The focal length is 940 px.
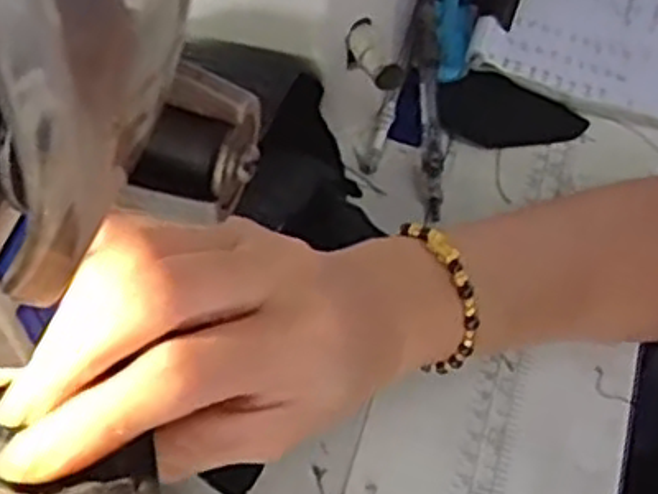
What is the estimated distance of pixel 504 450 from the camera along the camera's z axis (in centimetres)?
41.3

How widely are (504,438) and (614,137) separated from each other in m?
0.18

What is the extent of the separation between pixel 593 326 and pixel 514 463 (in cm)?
7.4

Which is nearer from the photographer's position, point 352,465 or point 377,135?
point 352,465

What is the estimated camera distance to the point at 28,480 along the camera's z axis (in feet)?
0.72

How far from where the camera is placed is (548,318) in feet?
1.17

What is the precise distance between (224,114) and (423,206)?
14.25 inches

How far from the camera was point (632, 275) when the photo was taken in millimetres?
379

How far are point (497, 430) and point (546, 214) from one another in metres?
0.10

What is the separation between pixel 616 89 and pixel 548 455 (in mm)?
207

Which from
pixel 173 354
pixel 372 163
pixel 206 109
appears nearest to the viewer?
pixel 206 109

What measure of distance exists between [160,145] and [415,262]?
0.685ft

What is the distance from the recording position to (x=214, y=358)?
8.81 inches

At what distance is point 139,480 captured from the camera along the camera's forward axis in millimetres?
228

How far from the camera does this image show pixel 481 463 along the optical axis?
41.2 centimetres

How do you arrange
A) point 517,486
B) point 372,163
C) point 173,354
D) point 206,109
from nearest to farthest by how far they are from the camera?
1. point 206,109
2. point 173,354
3. point 517,486
4. point 372,163

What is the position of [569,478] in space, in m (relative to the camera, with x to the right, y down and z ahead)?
(0.103, 0.099, 0.402)

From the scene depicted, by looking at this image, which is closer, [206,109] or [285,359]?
[206,109]

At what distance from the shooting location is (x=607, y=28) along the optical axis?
0.52 meters

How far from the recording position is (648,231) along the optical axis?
39.1 cm

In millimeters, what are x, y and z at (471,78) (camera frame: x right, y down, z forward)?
(78, -93, 511)

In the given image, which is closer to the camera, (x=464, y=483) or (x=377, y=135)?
(x=464, y=483)

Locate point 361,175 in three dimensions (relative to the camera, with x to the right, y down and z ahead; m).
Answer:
(0.017, -0.037, 0.485)
